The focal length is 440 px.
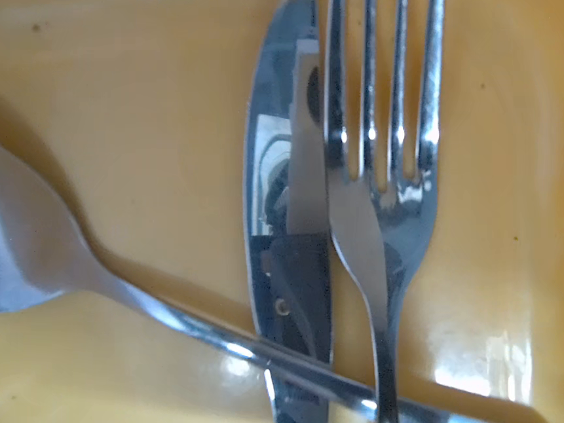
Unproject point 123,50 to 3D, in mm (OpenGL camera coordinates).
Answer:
(-26, 27, -91)

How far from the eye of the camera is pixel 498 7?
77 mm

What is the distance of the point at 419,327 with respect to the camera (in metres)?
0.095

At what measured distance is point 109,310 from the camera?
0.350 feet

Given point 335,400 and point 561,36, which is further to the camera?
point 335,400

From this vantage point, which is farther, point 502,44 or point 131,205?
point 131,205

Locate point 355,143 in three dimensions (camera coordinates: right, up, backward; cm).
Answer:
(1.5, 1.2, -8.5)

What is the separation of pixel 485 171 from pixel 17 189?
0.087 metres

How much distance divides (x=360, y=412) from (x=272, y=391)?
0.068 ft

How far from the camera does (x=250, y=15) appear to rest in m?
0.086

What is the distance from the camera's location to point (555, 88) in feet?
0.255

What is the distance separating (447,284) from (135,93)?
71 mm

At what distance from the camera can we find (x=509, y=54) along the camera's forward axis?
3.08 inches

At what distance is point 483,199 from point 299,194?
0.039 meters

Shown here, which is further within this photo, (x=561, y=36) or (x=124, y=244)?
(x=124, y=244)

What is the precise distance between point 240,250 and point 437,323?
0.152ft

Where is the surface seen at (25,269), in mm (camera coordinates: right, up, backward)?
(-44, -10, -94)

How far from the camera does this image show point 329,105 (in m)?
0.084

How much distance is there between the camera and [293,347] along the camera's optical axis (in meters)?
0.097

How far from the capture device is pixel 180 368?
108 mm
